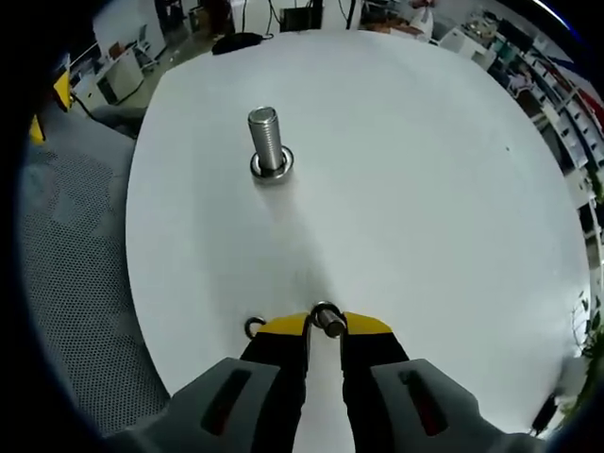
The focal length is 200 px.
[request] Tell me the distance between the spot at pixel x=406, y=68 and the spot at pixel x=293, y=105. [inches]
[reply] The distance is about 11.0in.
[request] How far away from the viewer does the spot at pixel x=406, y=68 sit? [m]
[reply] That's 0.274m.
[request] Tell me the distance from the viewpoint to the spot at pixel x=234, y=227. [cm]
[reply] About 15.5cm from the camera.
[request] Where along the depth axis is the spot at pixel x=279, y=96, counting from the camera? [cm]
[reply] 21.0cm, roughly.
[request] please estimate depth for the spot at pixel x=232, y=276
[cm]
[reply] I'd say 14.2cm.
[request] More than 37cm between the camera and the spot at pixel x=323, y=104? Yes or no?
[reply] no
